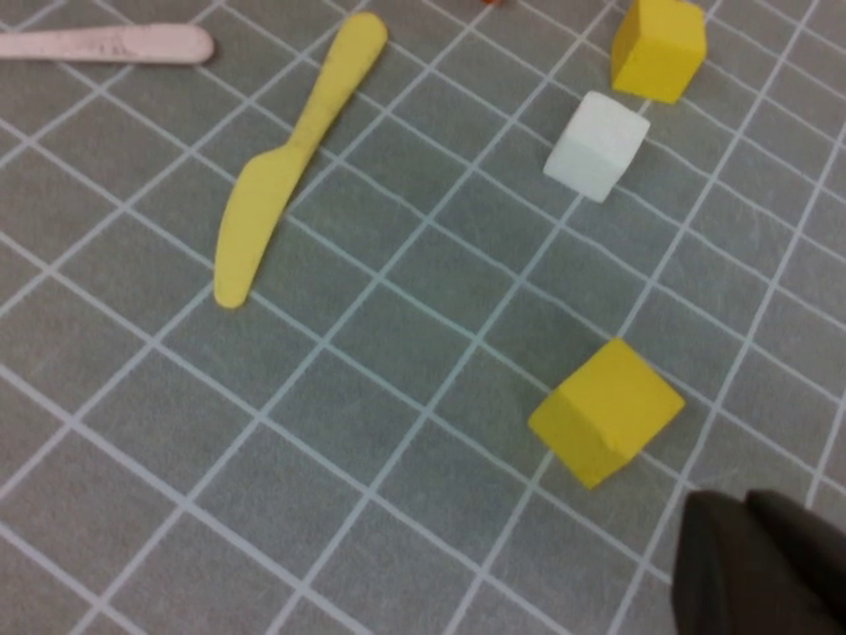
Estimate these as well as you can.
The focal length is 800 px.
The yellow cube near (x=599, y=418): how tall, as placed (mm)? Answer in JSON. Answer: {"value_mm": 36}
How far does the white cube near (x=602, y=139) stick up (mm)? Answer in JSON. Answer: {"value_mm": 28}
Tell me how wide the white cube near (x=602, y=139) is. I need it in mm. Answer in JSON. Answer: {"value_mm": 32}
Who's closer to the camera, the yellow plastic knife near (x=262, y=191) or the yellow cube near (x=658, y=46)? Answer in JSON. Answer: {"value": "yellow plastic knife"}
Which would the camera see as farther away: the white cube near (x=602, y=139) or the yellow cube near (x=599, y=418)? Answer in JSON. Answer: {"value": "white cube"}
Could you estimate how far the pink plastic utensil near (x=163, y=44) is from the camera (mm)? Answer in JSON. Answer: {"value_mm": 352}
